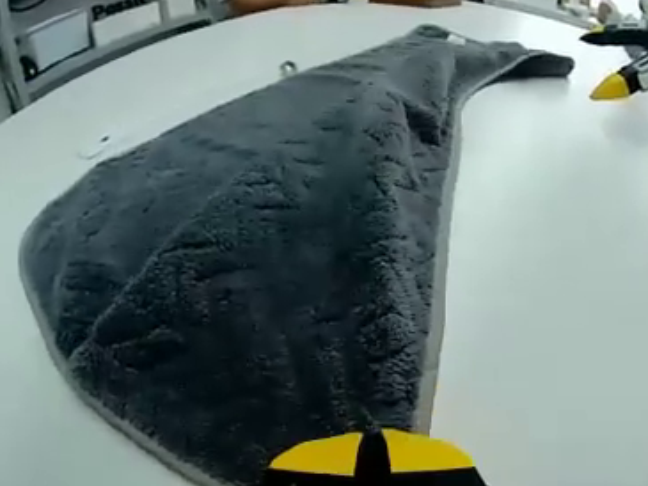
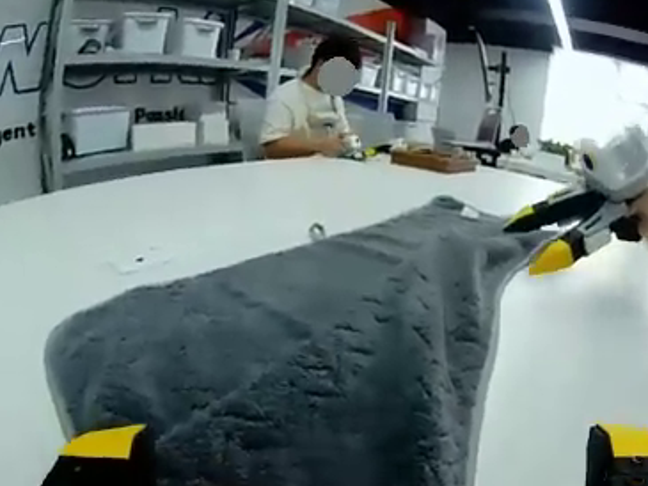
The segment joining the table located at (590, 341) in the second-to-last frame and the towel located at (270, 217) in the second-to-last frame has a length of 16.7 centimeters.
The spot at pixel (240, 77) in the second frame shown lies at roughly 292.8 centimeters from the camera.
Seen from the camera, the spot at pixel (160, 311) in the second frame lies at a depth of 28.2 centimeters.
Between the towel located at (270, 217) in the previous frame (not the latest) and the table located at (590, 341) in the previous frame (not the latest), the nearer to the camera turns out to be the table.
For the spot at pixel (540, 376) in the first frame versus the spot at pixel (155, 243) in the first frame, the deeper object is the spot at pixel (155, 243) in the first frame.
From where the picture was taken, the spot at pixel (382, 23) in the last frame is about 431.1 centimeters away.
